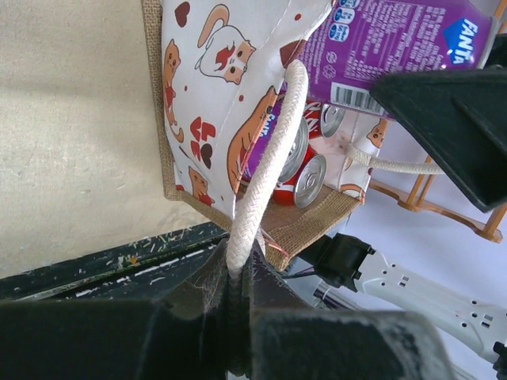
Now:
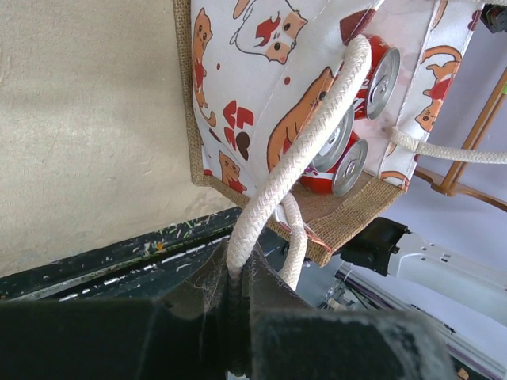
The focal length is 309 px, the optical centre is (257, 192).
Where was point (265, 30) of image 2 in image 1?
[223, 56]
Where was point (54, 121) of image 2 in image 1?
[31, 136]
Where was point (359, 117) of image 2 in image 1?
[315, 135]
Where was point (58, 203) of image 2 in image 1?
[32, 214]
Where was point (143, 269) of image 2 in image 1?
[116, 282]
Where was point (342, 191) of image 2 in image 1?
[304, 202]
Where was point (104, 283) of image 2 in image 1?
[76, 295]
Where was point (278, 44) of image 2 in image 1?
[233, 68]
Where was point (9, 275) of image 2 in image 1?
out of view
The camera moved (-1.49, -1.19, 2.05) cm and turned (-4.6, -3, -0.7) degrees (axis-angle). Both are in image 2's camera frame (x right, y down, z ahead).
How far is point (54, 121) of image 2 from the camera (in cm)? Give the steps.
In image 1: (31, 136)
Lens distortion: small
Corrected for the turn = (31, 136) rotated by (4.6, 3, 0.7) degrees = (52, 110)
Shift in y = 110 - 121 = -11 px
Pixels from centre = 110 - 192 = -82 px
Depth = (focal length × move down - pixels from centre × move ahead) / shift = (309 × (-1.19) - (-82) × 2.05) / (-11) = (-367.71 - (-168.1)) / (-11) = -199.61 / (-11) = 18.1 cm
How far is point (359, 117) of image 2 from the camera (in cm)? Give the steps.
In image 1: (315, 135)
Lens distortion: small
Corrected for the turn = (315, 135) rotated by (4.6, 3, 0.7) degrees = (334, 109)
Shift in x = 334 - 359 = -25 px
Pixels from centre = 334 - 257 = 77 px
Depth = (focal length × move right - pixels from centre × move ahead) / shift = (309 × (-1.49) - 77 × 2.05) / (-25) = (-460.41 - 157.85) / (-25) = -618.26 / (-25) = 24.7 cm
